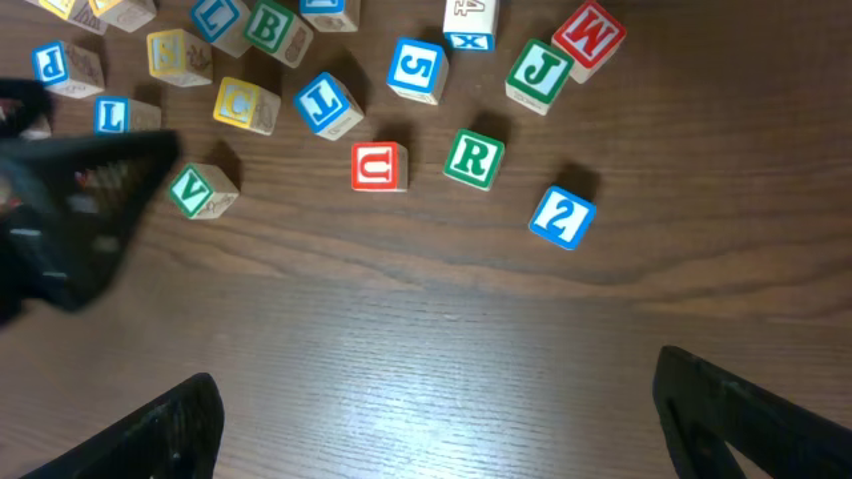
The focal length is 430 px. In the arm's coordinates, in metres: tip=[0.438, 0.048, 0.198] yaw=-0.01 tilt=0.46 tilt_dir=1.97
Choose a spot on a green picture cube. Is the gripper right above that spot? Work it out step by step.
Green picture cube: pixel (474, 159)
Spot straight below the gripper: (481, 284)
Offset right in the image ≈ -0.002 m
Offset up in the image ≈ 0.081 m
Image right, in the arm's axes = (cos(yaw), sin(yaw)) = (cos(-0.01), sin(-0.01)) = (1.000, -0.010)
Image up, in the arm's axes = (-sin(yaw), cos(yaw)) = (0.010, 1.000)
Move = offset right × image right + offset up × image up = -0.002 × (1.000, -0.010) + 0.081 × (0.010, 1.000) = (-0.001, 0.081) m
Goal = tip + move = (0.438, 0.048) + (-0.001, 0.081) = (0.437, 0.129) m
Distance to move = √((-0.001)² + 0.081²) = 0.081 m
Lined up (within 0.02 m)? 0.081 ≥ 0.02, so no
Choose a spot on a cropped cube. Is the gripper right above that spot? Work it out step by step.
Cropped cube: pixel (418, 72)
Spot straight below the gripper: (481, 284)
Offset right in the image ≈ -0.036 m
Offset up in the image ≈ 0.135 m
Image right, in the arm's axes = (cos(yaw), sin(yaw)) = (cos(-0.01), sin(-0.01)) = (1.000, -0.010)
Image up, in the arm's axes = (-sin(yaw), cos(yaw)) = (0.010, 1.000)
Move = offset right × image right + offset up × image up = -0.036 × (1.000, -0.010) + 0.135 × (0.010, 1.000) = (-0.035, 0.135) m
Goal = tip + move = (0.438, 0.048) + (-0.035, 0.135) = (0.403, 0.183) m
Distance to move = √((-0.035)² + 0.135²) = 0.139 m
Lined up (within 0.02 m)? 0.139 ≥ 0.02, so no
